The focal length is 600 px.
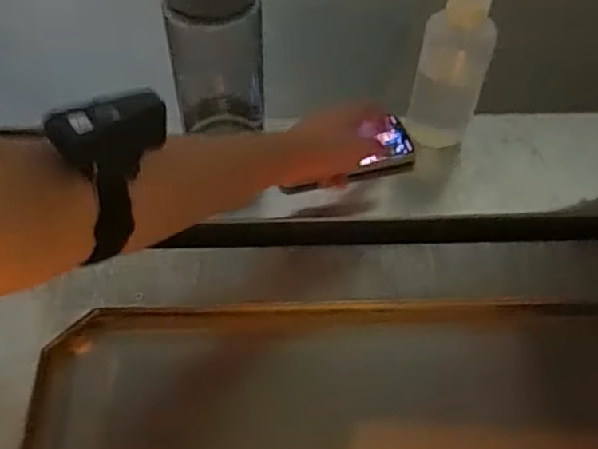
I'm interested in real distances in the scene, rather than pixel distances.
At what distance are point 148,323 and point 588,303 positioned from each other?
461 millimetres

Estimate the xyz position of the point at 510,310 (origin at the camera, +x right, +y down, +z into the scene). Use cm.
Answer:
(22.2, 9.2, 62.8)

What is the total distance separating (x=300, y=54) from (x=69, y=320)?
1048 mm

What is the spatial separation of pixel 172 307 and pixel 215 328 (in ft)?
0.174

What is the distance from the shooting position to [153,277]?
61.4cm

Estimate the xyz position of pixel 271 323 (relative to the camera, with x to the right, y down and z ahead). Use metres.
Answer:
(-0.029, 0.106, 0.620)

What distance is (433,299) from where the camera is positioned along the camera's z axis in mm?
613

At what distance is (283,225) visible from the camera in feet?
2.132

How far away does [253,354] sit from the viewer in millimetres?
810

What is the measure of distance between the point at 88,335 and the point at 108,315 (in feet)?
0.110

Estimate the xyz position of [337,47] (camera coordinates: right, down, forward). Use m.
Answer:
(0.088, -0.411, 1.459)

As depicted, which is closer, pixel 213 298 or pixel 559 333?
pixel 213 298

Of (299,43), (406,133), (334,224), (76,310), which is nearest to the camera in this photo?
(76,310)

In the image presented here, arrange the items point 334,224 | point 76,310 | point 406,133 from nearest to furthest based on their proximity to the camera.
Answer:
1. point 76,310
2. point 334,224
3. point 406,133

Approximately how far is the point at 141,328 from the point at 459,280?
340 millimetres

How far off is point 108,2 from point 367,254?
40.19 inches

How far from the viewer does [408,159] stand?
69.3 centimetres

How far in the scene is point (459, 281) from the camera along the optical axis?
63.4cm

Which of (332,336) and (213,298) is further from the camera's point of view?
(332,336)

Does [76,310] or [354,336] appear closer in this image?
[76,310]

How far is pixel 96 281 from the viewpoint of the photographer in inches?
23.51

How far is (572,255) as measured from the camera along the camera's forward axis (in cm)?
65.5

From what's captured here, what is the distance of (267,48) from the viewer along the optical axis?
1.465 meters
